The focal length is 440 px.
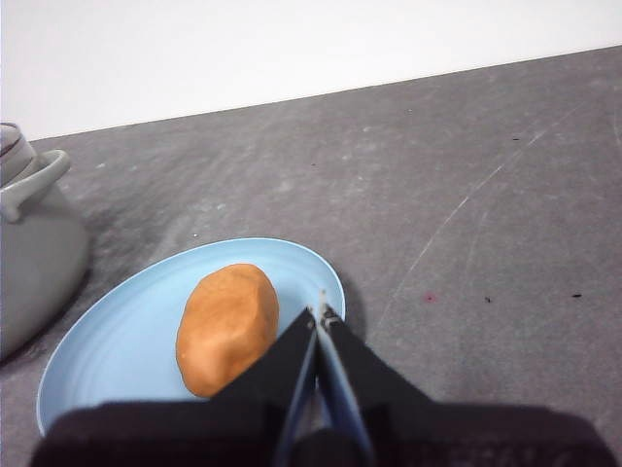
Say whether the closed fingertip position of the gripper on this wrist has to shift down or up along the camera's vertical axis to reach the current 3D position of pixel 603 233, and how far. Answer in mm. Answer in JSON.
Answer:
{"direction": "up", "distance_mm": 29}

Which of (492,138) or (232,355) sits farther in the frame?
(492,138)

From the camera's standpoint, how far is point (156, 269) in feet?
1.185

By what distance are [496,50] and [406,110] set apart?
0.651 ft

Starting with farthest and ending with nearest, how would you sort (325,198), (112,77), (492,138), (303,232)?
(112,77)
(492,138)
(325,198)
(303,232)

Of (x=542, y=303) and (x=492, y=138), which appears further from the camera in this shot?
(x=492, y=138)

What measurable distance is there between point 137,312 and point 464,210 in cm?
28.1

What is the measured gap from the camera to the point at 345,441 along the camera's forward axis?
0.274ft

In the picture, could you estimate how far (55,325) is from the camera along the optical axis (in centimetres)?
36.2

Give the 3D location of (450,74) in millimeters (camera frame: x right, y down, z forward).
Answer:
(210, -252, 703)

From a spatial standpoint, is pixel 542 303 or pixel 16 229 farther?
pixel 16 229

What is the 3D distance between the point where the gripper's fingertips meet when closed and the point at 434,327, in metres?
0.175

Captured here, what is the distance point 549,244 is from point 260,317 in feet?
0.708

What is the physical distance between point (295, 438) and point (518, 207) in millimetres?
331

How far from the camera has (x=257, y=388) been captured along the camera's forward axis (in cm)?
8.2

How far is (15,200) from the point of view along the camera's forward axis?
30.6 cm

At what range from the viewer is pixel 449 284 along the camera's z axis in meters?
0.309

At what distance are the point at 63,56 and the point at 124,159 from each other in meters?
0.275

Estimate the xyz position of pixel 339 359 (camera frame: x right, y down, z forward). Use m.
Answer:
(0.004, 0.027, 0.094)

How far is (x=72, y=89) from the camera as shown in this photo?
0.835 m

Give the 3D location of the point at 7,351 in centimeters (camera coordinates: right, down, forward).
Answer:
(-22.7, 8.7, 32.0)

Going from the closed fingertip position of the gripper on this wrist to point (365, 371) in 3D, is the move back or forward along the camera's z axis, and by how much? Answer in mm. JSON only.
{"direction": "back", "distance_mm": 33}

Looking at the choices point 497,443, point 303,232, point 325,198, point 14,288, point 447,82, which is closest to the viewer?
point 497,443

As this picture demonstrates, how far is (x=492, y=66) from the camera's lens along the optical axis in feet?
2.271

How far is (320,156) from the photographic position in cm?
54.6

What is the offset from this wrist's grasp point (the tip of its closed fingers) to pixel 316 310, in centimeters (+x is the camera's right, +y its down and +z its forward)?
(-0.2, -0.7, 0.3)

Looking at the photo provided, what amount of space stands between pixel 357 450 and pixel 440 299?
23.4 cm
